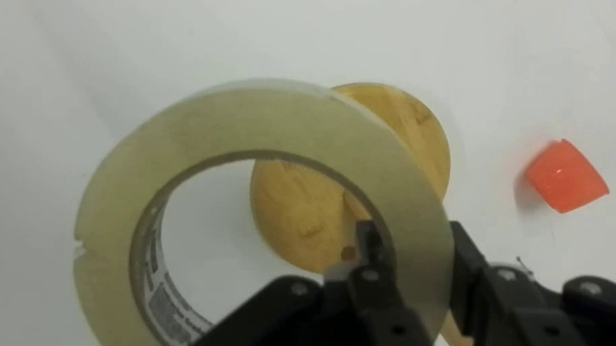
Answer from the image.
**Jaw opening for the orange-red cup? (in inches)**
Around 1.8 in.

